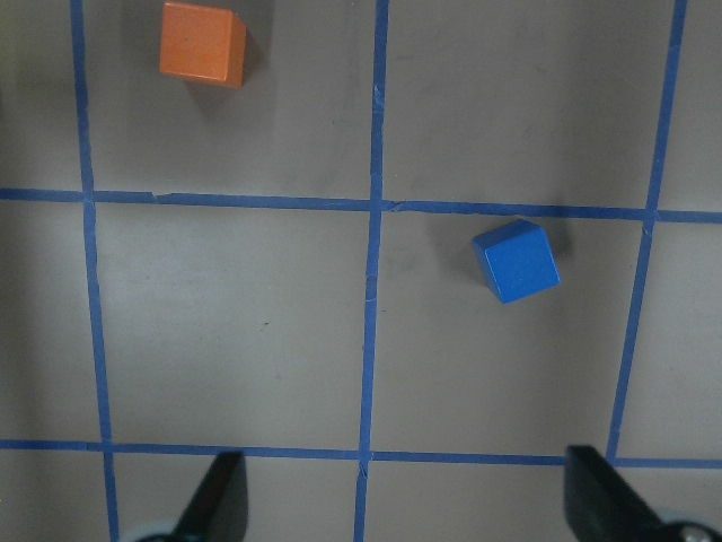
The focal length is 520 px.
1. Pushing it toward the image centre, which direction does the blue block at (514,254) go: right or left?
Left.
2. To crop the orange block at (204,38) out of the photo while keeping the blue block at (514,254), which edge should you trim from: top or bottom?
Top.
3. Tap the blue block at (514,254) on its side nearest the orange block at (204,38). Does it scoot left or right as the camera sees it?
Right.
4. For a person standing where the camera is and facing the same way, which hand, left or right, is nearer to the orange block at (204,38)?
Left.
